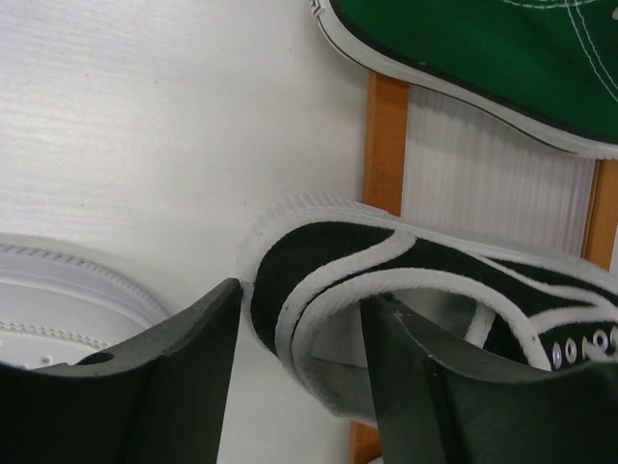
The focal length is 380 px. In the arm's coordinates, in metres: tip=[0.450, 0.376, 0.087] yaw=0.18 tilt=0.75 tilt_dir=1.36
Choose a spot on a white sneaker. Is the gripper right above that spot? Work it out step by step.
White sneaker: pixel (68, 308)
Spot straight below the gripper: (299, 286)
Error right in the image: about -0.087 m
Error up in the image: about -0.010 m
Image right, in the arm's axes = (cos(yaw), sin(yaw)) = (cos(0.18), sin(0.18)) = (0.984, 0.179)
Image up, in the arm's axes = (-sin(yaw), cos(yaw)) = (-0.179, 0.984)
Move = error right * image right + error up * image up = -0.087 * (0.984, 0.179) + (-0.010) * (-0.179, 0.984) = (-0.084, -0.025) m
New position = tip + move = (0.450, 0.376) + (-0.084, -0.025) = (0.366, 0.351) m
Length of the move = sqrt((-0.084)^2 + (-0.025)^2) = 0.088 m
Lined up (within 0.02 m)? 0.088 >= 0.02, so no
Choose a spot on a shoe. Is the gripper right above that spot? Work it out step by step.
Shoe: pixel (533, 62)
Spot straight below the gripper: (299, 286)
Error right in the image: about 0.098 m
Error up in the image: about 0.090 m
Image right, in the arm's axes = (cos(yaw), sin(yaw)) = (cos(0.18), sin(0.18)) = (0.984, 0.179)
Image up, in the arm's axes = (-sin(yaw), cos(yaw)) = (-0.179, 0.984)
Move = error right * image right + error up * image up = 0.098 * (0.984, 0.179) + 0.090 * (-0.179, 0.984) = (0.080, 0.106) m
New position = tip + move = (0.450, 0.376) + (0.080, 0.106) = (0.530, 0.482) m
Length of the move = sqrt(0.080^2 + 0.106^2) = 0.133 m
Lined up (within 0.02 m)? 0.133 >= 0.02, so no
